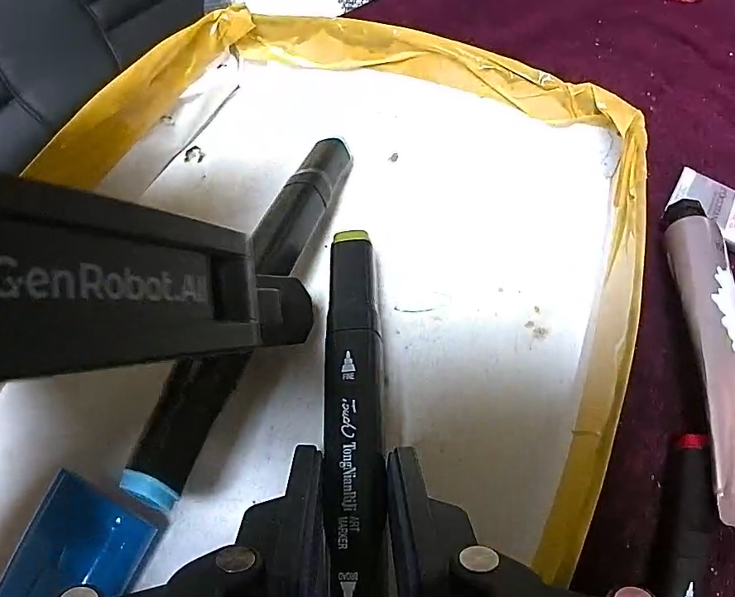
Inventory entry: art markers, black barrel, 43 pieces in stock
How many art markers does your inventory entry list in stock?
43 pieces
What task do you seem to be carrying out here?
Picking up or placing a marker
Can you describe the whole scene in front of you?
A white surface edged with yellow tape lies on a dark maroon cloth, with black markers and part of a blue object on or over it. To the right are a pinkish tube with a black cap and a dark marker-like item with a red end. Part of a black seat or cushion shows at the upper left.
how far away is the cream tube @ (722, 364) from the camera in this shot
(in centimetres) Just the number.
12.4
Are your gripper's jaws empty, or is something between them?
A black marker is between the jaws.
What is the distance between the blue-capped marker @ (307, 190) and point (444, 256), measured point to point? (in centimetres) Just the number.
5.1
